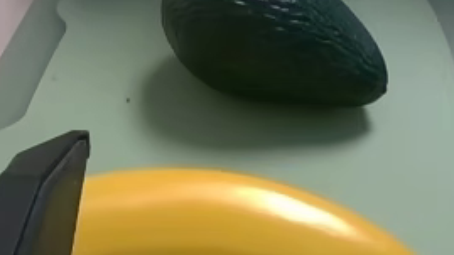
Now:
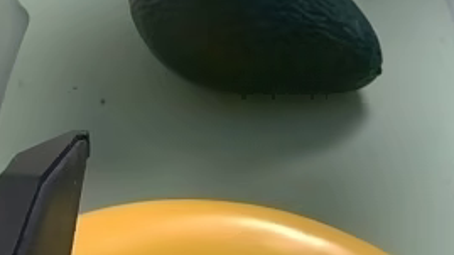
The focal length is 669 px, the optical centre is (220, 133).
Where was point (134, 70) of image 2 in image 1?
[158, 77]
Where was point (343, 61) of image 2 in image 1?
[352, 74]
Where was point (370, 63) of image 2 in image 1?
[377, 79]
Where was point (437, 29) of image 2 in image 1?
[442, 69]
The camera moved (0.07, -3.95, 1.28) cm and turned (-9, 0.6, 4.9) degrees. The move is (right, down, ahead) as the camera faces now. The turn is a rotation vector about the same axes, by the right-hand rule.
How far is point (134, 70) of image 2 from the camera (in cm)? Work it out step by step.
Same point in image 1: (158, 77)
Lens distortion: small
Without the rotation = (158, 77) rotated by (9, -0.6, -4.9) degrees = (140, -25)
Parallax in y = -25 − 70 = -95 px
Pixels from centre = -25 − 133 = -158 px
Depth = (focal length × move down − pixels from centre × move ahead) / parallax = (669 × (-3.95) − (-158) × 1.28) / (-95) = (-2642.55 − (-202.24)) / (-95) = -2440.31 / (-95) = 25.7 cm
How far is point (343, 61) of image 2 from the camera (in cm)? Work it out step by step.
Same point in image 1: (352, 74)
Lens distortion: small
Without the rotation = (352, 74) rotated by (9, -0.6, -4.9) degrees = (338, -45)
Parallax in y = -45 − 61 = -106 px
Pixels from centre = -45 − 133 = -178 px
Depth = (focal length × move down − pixels from centre × move ahead) / parallax = (669 × (-3.95) − (-178) × 1.28) / (-106) = (-2642.55 − (-227.84)) / (-106) = -2414.71 / (-106) = 22.8 cm
